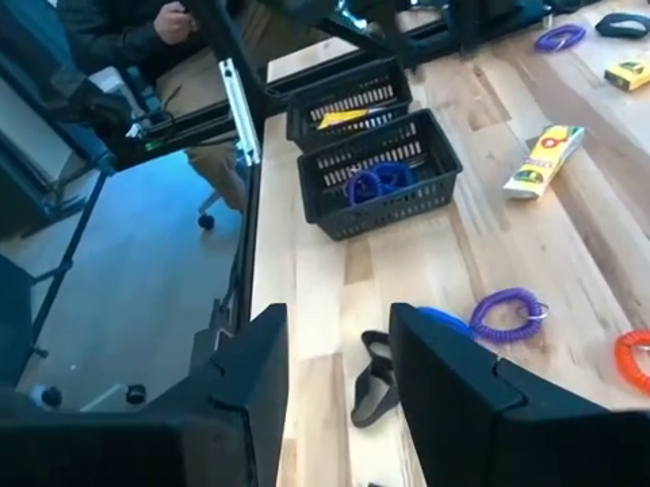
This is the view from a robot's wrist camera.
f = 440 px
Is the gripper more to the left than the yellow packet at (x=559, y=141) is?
Yes.
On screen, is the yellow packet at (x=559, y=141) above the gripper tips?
Yes.
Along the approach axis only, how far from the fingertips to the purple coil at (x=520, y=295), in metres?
Approx. 0.226 m.
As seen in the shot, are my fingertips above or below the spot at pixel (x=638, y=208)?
The fingertips appear below the spot at pixel (x=638, y=208) in the shot.
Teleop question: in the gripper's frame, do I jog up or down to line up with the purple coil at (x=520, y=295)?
Move the gripper down.
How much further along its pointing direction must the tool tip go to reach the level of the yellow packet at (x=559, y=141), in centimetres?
Estimated 33.2 cm.
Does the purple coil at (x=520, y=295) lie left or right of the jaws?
Hmm, right.
